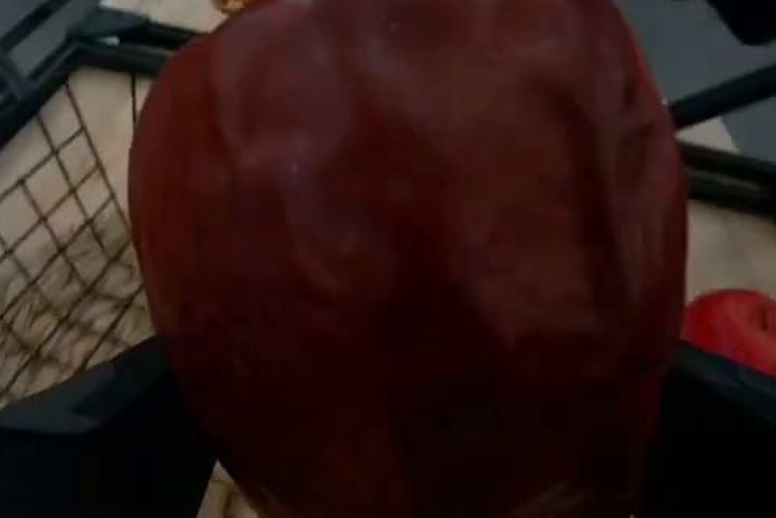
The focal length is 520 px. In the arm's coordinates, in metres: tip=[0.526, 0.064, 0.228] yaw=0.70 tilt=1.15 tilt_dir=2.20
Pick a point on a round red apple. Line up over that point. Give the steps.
Round red apple: pixel (738, 324)
Where the gripper would land: below the image
Offset right in the image ≈ 0.264 m
Offset up in the image ≈ 0.137 m
Image right, in the arm's axes = (cos(yaw), sin(yaw)) = (cos(0.70), sin(0.70)) = (0.765, 0.644)
Image up, in the arm's axes = (-sin(yaw), cos(yaw)) = (-0.644, 0.765)
Move = offset right * image right + offset up * image up = 0.264 * (0.765, 0.644) + 0.137 * (-0.644, 0.765) = (0.114, 0.275) m
Target = tip + move = (0.526, 0.064) + (0.114, 0.275) = (0.640, 0.339) m
Length of the move = sqrt(0.114^2 + 0.275^2) = 0.298 m
Already lined up (within 0.02 m)? 0.298 >= 0.02, so no
